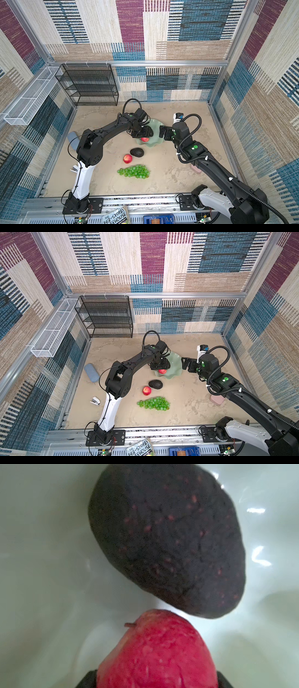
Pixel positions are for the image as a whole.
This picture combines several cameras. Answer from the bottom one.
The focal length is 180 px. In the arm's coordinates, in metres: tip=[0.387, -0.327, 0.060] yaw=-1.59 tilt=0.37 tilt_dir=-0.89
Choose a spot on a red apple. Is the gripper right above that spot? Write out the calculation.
Red apple: at (157, 683)
Spot straight below the gripper: (152, 683)
Error right in the image ≈ -0.004 m
Error up in the image ≈ 0.018 m
Image right, in the arm's axes = (cos(yaw), sin(yaw)) = (cos(-1.59), sin(-1.59)) = (-0.019, -1.000)
Image up, in the arm's axes = (-sin(yaw), cos(yaw)) = (1.000, -0.019)
Move = error right · image right + error up · image up = -0.004 · (-0.019, -1.000) + 0.018 · (1.000, -0.019) = (0.018, 0.004) m
Goal = tip + move = (0.387, -0.327) + (0.018, 0.004) = (0.405, -0.323) m
Length of the move = √(0.018² + 0.004²) = 0.018 m
Lined up (within 0.02 m)? 0.018 < 0.02, so yes
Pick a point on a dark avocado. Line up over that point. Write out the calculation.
Dark avocado: at (166, 532)
Spot straight below the gripper: (152, 683)
Error right in the image ≈ 0.002 m
Error up in the image ≈ 0.071 m
Image right, in the arm's axes = (cos(yaw), sin(yaw)) = (cos(-1.59), sin(-1.59)) = (-0.019, -1.000)
Image up, in the arm's axes = (-sin(yaw), cos(yaw)) = (1.000, -0.019)
Move = error right · image right + error up · image up = 0.002 · (-0.019, -1.000) + 0.071 · (1.000, -0.019) = (0.071, -0.003) m
Goal = tip + move = (0.387, -0.327) + (0.071, -0.003) = (0.458, -0.330) m
Length of the move = √(0.071² + (-0.003)²) = 0.071 m
Lined up before moving (within 0.02 m)? 0.071 ≥ 0.02, so no
